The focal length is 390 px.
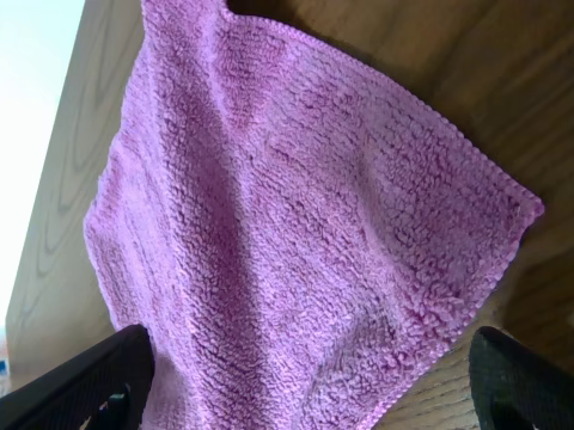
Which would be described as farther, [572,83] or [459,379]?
[459,379]

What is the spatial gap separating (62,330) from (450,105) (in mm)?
545

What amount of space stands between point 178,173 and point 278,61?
0.067 meters

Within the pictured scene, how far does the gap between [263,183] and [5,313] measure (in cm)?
108.4

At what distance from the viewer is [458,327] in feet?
0.331

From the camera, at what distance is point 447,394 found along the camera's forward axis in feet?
0.363

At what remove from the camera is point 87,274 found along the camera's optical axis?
40.6 centimetres

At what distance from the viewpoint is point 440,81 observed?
0.109m

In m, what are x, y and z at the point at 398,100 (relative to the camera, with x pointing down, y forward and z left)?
(-0.034, 0.115, -0.034)

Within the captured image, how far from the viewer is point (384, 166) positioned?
11.7 cm

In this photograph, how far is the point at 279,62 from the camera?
0.148 metres

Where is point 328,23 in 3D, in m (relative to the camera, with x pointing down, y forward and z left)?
(-0.071, 0.142, -0.015)

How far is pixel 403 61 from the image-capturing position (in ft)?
0.388

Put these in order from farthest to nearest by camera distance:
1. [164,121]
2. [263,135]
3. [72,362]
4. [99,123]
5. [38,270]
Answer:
[38,270], [99,123], [164,121], [263,135], [72,362]

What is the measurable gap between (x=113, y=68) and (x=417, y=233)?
313mm

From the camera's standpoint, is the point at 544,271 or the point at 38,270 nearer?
the point at 544,271

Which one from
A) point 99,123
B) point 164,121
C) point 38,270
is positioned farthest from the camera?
point 38,270

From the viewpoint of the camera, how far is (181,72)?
0.584ft

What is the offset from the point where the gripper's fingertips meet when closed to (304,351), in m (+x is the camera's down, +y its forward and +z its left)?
(0.018, 0.053, -0.002)

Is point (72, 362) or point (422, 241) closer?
point (72, 362)

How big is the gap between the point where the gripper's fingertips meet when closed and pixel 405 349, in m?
0.033

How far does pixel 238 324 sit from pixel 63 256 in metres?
0.405

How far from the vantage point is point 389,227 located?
11.6cm

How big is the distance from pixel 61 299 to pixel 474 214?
0.535 metres

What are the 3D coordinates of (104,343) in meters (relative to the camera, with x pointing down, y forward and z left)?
(0.027, 0.082, 0.038)

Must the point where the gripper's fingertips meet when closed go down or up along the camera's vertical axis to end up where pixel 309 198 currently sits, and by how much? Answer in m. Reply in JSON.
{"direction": "up", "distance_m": 0.040}

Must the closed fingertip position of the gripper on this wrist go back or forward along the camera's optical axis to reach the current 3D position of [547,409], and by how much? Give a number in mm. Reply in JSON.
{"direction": "back", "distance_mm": 32}
